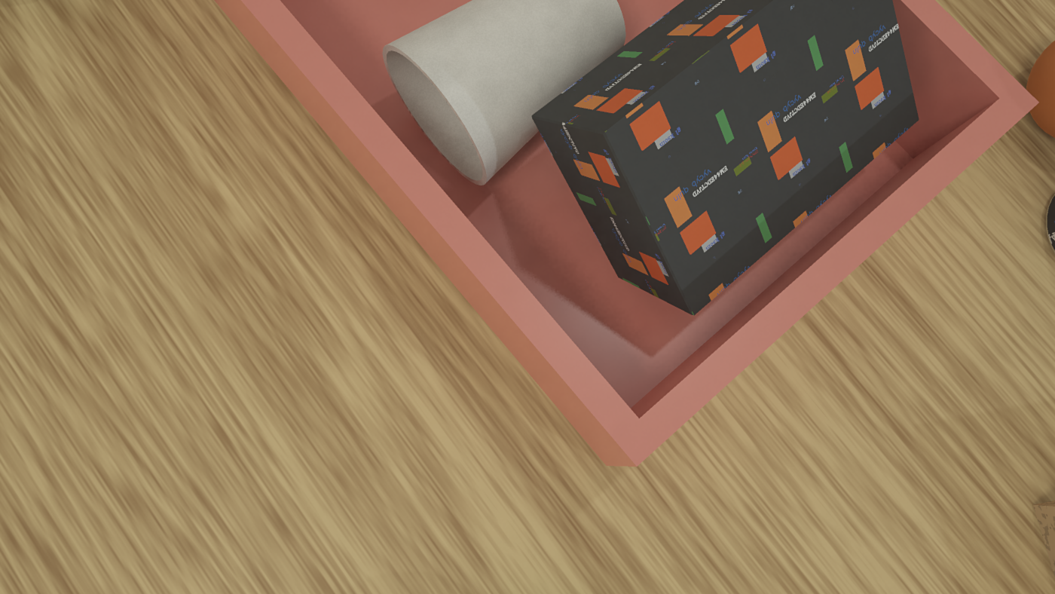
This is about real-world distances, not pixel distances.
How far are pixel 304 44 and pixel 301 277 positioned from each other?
118 millimetres

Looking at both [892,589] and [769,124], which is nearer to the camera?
[769,124]

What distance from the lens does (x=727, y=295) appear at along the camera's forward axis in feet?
1.301

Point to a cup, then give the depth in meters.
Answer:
(497, 72), 0.335 meters

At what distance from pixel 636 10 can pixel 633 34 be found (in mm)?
15

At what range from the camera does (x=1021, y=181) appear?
42.6 centimetres

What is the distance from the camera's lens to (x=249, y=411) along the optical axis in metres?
0.371

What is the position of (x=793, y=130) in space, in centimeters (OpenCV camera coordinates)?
(12.0, -7.5, 33.6)

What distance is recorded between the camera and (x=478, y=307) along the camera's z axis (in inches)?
14.58

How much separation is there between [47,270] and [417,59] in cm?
22.3

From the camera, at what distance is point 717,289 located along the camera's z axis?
0.345 metres

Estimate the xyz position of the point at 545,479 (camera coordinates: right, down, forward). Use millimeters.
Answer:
(9, 91, 373)

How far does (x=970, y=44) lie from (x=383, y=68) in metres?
0.298

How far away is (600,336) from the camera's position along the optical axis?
387 mm

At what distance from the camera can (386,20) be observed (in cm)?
41.9

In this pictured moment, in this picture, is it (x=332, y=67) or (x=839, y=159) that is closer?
(x=332, y=67)

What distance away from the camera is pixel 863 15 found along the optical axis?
33.4cm

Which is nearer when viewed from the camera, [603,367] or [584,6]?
[584,6]
